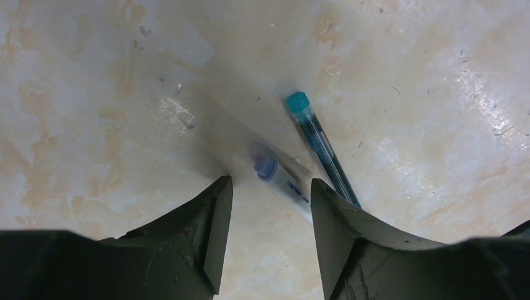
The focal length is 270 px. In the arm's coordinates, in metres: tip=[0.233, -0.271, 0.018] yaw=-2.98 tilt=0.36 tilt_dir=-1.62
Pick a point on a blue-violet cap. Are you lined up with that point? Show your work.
Blue-violet cap: pixel (267, 169)
Going straight down, the gripper lands at: (269, 183)
Gap right in the image: about -0.001 m
Gap up in the image: about 0.011 m
Image right, in the arm's axes = (cos(yaw), sin(yaw)) = (cos(-2.98), sin(-2.98)) = (-0.987, -0.161)
Image up, in the arm's axes = (-sin(yaw), cos(yaw)) = (0.161, -0.987)
Move = gap right * image right + gap up * image up = -0.001 * (-0.987, -0.161) + 0.011 * (0.161, -0.987) = (0.003, -0.011) m
New position = tip + move = (0.233, -0.271) + (0.003, -0.011) = (0.236, -0.282) m
Distance to move = sqrt(0.003^2 + (-0.011)^2) = 0.011 m
Lined up (within 0.02 m)? 0.011 < 0.02, so yes
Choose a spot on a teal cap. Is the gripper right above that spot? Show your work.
Teal cap: pixel (298, 102)
Going straight down, the gripper lands at: (269, 183)
Gap right in the image: about 0.013 m
Gap up in the image: about 0.049 m
Image right, in the arm's axes = (cos(yaw), sin(yaw)) = (cos(-2.98), sin(-2.98)) = (-0.987, -0.161)
Image up, in the arm's axes = (-sin(yaw), cos(yaw)) = (0.161, -0.987)
Move = gap right * image right + gap up * image up = 0.013 * (-0.987, -0.161) + 0.049 * (0.161, -0.987) = (-0.005, -0.050) m
New position = tip + move = (0.233, -0.271) + (-0.005, -0.050) = (0.228, -0.321) m
Distance to move = sqrt((-0.005)^2 + (-0.050)^2) = 0.050 m
Lined up (within 0.02 m)? 0.050 >= 0.02, so no
